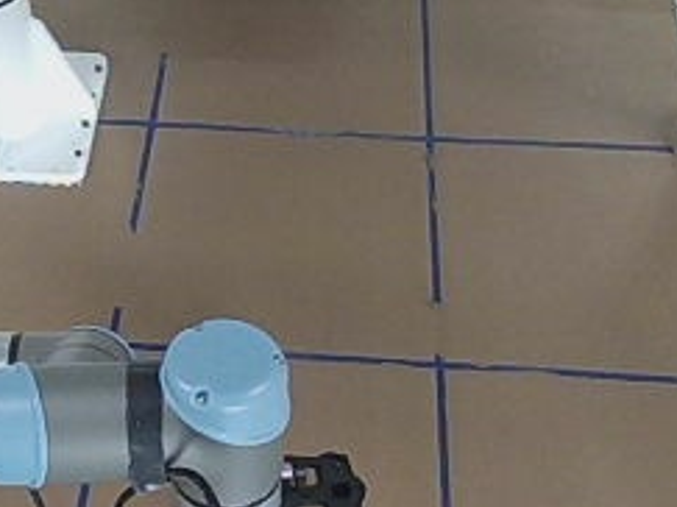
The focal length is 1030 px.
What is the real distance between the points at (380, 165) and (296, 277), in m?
0.241
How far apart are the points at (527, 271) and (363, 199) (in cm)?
24.1
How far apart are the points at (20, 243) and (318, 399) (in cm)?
45.3
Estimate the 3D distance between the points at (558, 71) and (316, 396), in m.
0.721
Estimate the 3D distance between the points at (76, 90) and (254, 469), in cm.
97.1
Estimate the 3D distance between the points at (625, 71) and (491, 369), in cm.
62.3
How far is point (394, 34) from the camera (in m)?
1.612
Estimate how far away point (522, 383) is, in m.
1.226
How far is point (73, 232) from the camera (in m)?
1.360
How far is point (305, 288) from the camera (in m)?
1.308
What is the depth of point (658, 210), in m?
1.390
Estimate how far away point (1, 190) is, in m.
1.403
